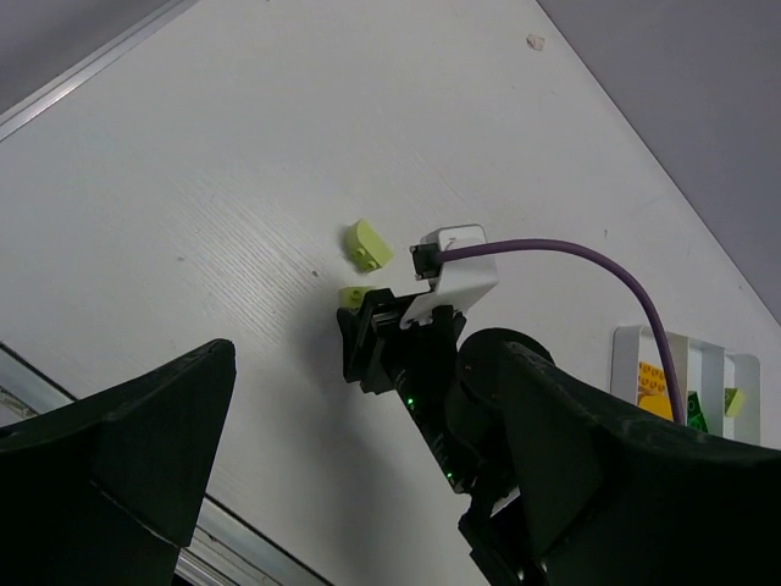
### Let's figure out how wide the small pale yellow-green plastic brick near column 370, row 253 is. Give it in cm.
4.8 centimetres or so.

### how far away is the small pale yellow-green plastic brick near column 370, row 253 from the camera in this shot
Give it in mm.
Roughly 454 millimetres.

